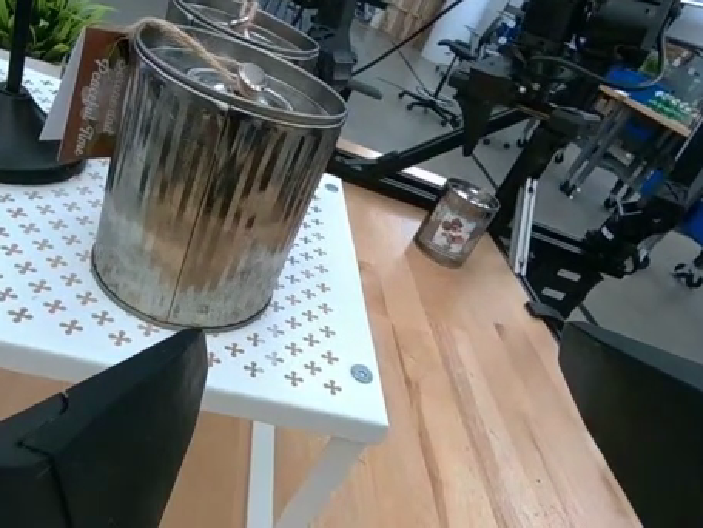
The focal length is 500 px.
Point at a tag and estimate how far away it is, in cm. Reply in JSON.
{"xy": [85, 113], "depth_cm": 17.6}
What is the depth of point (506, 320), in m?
0.595
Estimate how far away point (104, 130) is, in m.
0.183
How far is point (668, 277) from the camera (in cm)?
371.3
